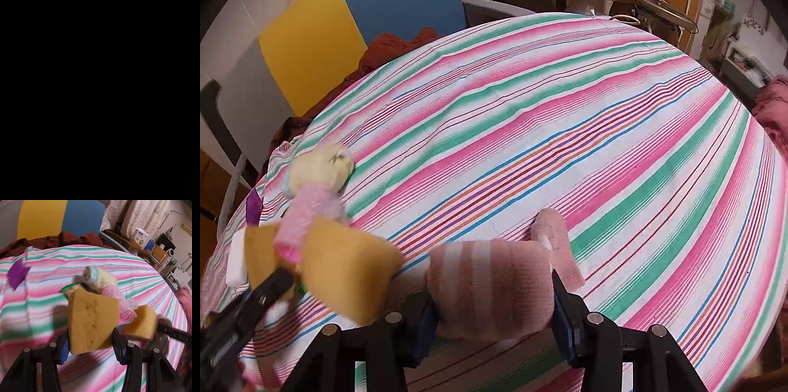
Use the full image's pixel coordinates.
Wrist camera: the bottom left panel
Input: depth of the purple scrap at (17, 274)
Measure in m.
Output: 0.120 meters
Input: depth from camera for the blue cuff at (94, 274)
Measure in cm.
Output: 16.6 centimeters
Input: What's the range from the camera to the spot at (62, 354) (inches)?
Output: 2.5 inches
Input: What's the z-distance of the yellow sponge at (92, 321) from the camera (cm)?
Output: 9.5 centimeters
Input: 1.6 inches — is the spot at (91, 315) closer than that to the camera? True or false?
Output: false
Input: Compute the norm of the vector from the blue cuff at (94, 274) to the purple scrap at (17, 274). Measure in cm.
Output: 15.0 centimeters
